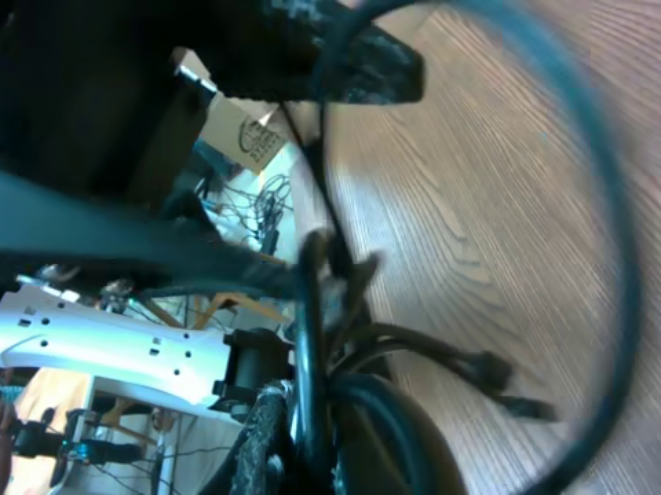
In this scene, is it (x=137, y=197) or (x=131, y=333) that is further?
(x=131, y=333)

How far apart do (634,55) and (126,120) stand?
505mm

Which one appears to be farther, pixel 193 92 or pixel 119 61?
pixel 193 92

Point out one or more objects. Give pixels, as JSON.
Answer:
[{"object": "strand", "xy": [305, 297]}]

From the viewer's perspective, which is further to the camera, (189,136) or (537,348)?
(537,348)

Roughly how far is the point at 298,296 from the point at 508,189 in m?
0.452

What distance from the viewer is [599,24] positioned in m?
0.494

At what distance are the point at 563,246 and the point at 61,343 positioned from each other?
1.446 feet

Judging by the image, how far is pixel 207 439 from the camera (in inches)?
99.96

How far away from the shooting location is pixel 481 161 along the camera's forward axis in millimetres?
536

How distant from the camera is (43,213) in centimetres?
8.2

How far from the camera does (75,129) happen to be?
0.107m

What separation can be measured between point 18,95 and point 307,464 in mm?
93

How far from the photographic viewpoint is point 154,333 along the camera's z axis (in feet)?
1.304

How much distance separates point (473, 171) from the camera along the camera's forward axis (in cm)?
53.9

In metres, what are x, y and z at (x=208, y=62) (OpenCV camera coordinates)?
(-0.039, -0.059, 0.141)

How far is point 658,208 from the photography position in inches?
14.26

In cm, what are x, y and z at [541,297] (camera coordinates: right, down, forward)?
(19.0, 4.5, 40.4)
